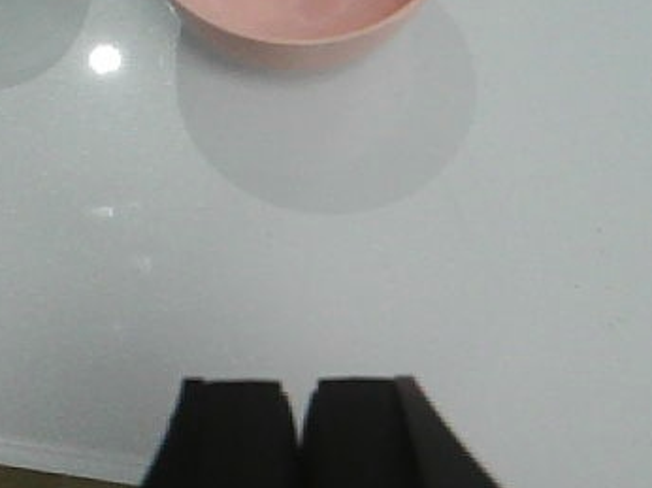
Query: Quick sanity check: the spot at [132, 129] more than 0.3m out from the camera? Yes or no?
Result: Yes.
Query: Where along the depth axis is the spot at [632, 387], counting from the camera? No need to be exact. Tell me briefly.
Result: 0.38m or so.
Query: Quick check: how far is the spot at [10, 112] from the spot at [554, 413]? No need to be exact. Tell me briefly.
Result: About 0.26m, straight-line.
